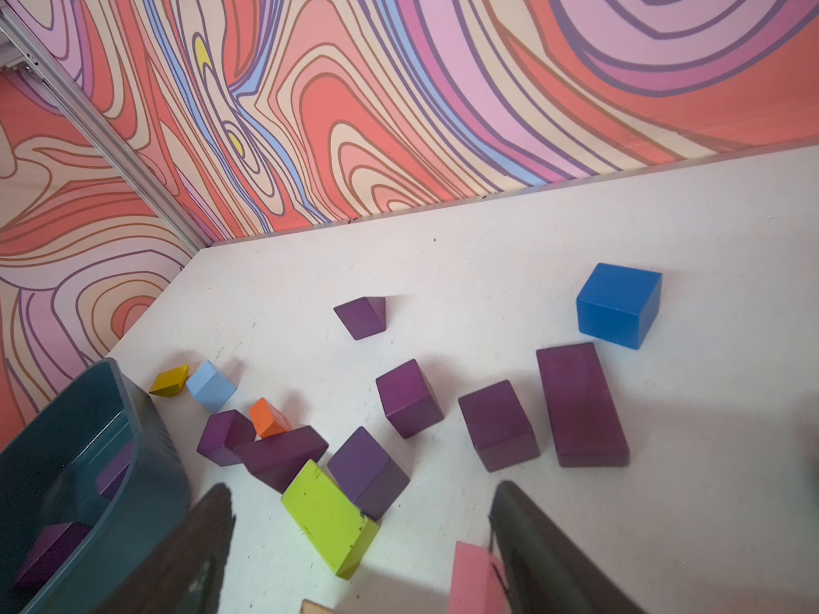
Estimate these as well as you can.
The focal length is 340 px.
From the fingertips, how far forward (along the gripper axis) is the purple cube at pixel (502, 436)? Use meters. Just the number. 0.064
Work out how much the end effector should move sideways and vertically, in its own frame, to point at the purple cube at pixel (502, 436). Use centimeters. right: 6.9 / down: 4.2
